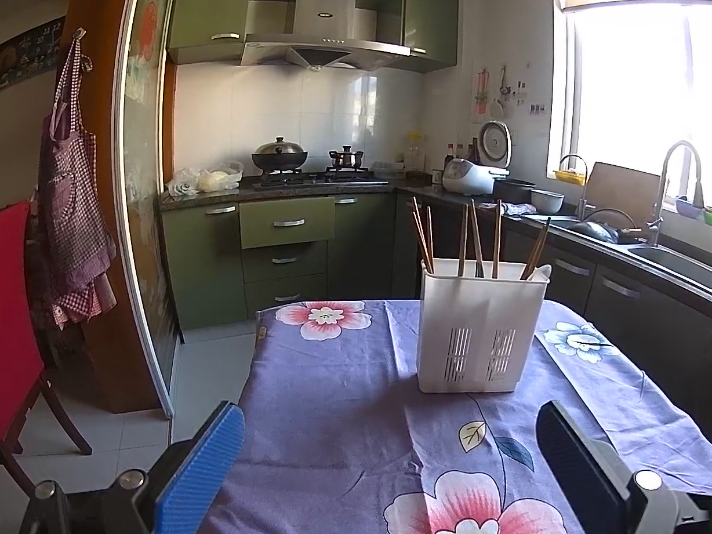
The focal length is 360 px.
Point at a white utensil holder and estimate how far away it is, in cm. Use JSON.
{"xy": [478, 326], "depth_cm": 39.7}
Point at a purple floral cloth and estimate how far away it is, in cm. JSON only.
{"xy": [384, 530], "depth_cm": 26.2}
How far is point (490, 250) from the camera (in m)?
1.33
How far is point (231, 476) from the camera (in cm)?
29.6
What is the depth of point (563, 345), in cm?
55.7
